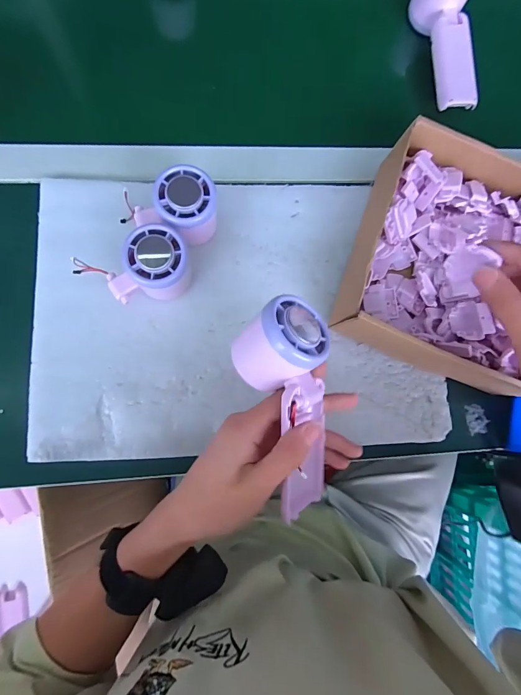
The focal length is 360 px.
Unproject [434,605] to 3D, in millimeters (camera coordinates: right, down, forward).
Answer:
(144, 213, 298)

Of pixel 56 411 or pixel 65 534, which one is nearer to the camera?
pixel 56 411

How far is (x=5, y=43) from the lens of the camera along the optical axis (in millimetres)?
601

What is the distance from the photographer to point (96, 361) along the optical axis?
1.121 ft

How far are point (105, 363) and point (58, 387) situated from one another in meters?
0.05

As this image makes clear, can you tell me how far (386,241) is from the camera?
1.179ft

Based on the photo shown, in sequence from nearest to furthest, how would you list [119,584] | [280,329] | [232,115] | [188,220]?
[280,329] → [119,584] → [188,220] → [232,115]

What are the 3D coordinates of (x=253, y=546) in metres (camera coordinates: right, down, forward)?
(-0.008, 0.224, 0.406)

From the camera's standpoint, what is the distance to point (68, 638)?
0.28 meters

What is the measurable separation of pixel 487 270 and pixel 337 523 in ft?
1.21

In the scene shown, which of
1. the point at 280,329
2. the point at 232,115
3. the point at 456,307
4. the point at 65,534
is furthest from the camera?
the point at 232,115

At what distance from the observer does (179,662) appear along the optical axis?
0.23 m

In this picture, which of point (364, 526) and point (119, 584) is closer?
point (119, 584)

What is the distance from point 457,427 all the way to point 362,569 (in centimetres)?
20.1

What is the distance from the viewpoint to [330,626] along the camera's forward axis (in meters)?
0.27

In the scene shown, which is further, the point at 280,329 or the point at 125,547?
the point at 125,547

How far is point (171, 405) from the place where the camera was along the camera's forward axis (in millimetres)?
347

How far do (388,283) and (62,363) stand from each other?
326 mm

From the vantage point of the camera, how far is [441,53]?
401 millimetres

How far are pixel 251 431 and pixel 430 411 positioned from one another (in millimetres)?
215

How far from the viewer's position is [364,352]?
14.62 inches

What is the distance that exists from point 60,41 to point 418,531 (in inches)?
39.66

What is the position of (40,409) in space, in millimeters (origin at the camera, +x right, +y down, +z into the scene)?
(-205, 58, 335)
